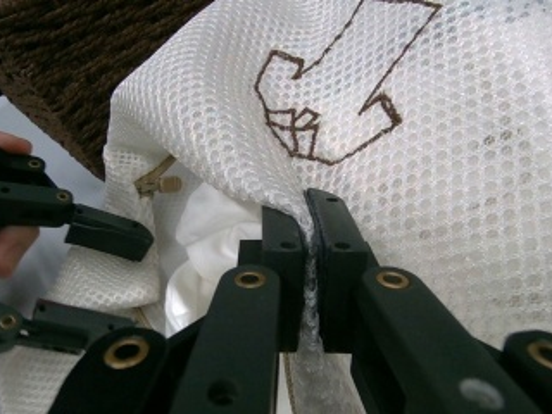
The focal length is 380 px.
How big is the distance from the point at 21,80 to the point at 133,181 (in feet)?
0.381

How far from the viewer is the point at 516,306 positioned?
0.099 metres

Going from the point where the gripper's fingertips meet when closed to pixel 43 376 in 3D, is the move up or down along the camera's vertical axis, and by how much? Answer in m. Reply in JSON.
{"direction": "down", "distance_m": 0.073}

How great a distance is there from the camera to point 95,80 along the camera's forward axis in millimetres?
226

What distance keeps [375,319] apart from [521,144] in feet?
0.240

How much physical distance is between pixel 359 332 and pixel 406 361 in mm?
21

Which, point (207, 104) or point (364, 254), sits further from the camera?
point (207, 104)

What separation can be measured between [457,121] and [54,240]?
24.1 cm

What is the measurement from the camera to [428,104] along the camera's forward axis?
123mm

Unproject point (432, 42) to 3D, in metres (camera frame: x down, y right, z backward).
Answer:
(-0.057, 0.054, -0.130)

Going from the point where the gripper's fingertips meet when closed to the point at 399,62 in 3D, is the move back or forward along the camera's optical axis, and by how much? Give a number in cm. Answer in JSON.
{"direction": "forward", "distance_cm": 2.4}

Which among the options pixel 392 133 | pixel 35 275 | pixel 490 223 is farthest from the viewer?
pixel 35 275

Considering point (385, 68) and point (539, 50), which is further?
point (385, 68)

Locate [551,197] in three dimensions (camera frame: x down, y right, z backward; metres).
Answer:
(-0.002, 0.071, -0.098)

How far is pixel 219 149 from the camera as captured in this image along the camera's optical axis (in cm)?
10.7

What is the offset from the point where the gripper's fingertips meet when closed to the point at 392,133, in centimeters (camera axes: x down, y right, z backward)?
(-3.1, 3.3, -1.4)

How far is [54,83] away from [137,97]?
4.40 inches

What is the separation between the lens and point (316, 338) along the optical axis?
85mm

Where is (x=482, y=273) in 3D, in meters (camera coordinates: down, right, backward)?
(0.018, 0.055, -0.101)

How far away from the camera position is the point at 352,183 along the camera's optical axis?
12.5 cm

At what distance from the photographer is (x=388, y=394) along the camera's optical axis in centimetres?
6.3

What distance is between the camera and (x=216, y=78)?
0.425ft

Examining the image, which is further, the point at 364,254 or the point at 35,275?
the point at 35,275

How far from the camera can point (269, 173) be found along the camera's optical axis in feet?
0.358

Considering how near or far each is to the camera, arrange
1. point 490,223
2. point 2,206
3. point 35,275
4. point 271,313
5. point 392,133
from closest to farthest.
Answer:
point 271,313, point 490,223, point 392,133, point 2,206, point 35,275

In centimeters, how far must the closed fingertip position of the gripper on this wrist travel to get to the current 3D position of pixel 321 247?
3.0

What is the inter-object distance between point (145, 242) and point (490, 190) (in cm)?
16.0
